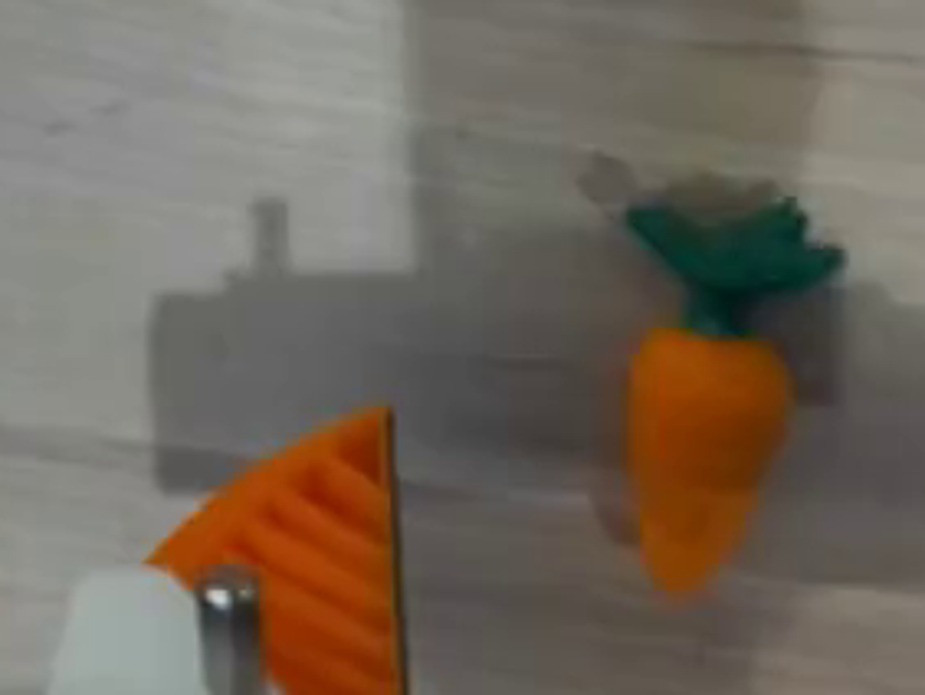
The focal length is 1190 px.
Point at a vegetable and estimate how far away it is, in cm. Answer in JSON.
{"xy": [713, 395], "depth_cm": 21.2}
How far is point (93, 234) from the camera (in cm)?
22.1
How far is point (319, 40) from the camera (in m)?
0.21
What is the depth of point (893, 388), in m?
0.23
